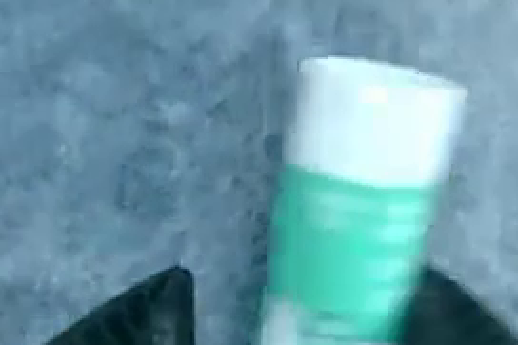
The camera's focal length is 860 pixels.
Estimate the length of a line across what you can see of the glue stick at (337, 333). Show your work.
Physical span ≈ 1.8 cm
Edge pixels: (263, 319), (395, 344)
Span in pixels = √((395 - 263)² + (344 - 319)²) = 134 px
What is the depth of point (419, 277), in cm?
11.5
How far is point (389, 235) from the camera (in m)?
0.106
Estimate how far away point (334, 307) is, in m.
0.108
